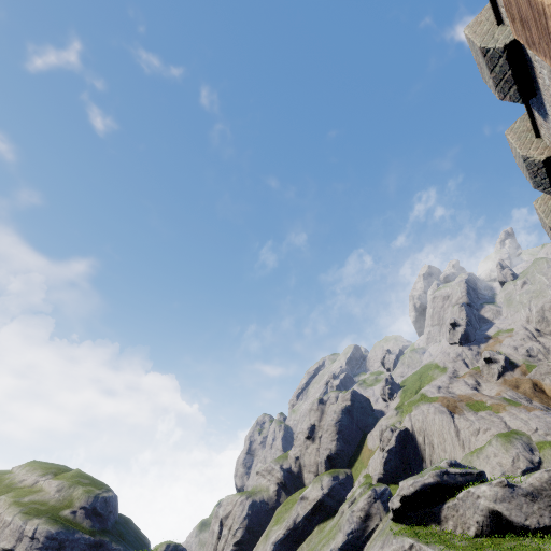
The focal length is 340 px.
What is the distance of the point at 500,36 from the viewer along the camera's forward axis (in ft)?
22.7

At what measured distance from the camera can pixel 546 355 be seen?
70.4 m

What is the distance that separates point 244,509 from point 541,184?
71.5 m

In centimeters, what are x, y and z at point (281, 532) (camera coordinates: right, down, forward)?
(109, 4332, 5446)

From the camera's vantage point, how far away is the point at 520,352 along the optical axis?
73.2m

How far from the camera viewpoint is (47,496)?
50.8 metres

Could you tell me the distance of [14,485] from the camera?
5455cm

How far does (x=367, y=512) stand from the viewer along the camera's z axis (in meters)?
42.2

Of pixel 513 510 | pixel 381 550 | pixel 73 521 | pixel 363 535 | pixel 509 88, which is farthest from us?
pixel 73 521

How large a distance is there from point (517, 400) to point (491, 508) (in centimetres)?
3714

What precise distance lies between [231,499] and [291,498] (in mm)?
11647

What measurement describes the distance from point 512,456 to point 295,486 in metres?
44.3

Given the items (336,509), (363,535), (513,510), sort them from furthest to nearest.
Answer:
(336,509) → (363,535) → (513,510)

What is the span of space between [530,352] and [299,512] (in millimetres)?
58815

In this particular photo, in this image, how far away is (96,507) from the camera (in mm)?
50300

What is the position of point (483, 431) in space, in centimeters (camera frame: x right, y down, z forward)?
(3144, 2363, 4914)

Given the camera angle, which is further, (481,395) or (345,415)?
(345,415)

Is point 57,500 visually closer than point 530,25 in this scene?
No

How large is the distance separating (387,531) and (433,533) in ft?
17.6

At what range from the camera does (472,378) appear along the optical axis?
69.8 meters

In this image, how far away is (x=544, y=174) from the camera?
28.2 ft

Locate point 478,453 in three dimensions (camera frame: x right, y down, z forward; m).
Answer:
(26.35, 23.25, 42.05)

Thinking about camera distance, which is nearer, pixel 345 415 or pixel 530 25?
pixel 530 25
